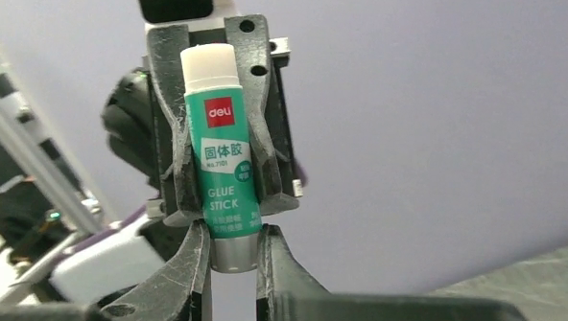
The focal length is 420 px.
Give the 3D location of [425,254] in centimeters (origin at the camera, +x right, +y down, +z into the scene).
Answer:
(24.8, 16.6, 73.9)

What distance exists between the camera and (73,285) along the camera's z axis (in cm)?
42.5

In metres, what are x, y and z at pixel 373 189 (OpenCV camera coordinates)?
(0.148, 0.049, 0.702)

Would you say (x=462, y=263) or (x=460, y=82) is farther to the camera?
(x=462, y=263)

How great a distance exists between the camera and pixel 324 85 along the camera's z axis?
644 mm

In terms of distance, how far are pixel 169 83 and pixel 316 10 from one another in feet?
1.50

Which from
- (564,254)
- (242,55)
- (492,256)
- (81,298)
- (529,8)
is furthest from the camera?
(492,256)

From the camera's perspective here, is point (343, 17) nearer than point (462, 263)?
Yes

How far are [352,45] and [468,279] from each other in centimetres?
44.3

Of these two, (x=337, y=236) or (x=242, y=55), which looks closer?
(x=242, y=55)

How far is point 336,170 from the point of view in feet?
2.28

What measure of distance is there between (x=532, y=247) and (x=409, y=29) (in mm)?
419

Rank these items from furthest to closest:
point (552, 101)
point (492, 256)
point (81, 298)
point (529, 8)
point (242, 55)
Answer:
point (492, 256) > point (552, 101) > point (529, 8) > point (81, 298) > point (242, 55)

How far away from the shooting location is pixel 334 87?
64.4 centimetres

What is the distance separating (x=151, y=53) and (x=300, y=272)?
0.500ft

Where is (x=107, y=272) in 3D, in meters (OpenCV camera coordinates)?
(-0.177, 0.113, 0.403)

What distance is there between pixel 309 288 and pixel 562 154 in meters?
0.71

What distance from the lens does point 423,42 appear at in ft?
2.00

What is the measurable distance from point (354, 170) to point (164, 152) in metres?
0.52

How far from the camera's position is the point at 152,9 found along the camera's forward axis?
0.23 meters

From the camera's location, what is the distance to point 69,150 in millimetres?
746

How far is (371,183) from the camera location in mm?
698

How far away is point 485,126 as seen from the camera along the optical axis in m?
0.65
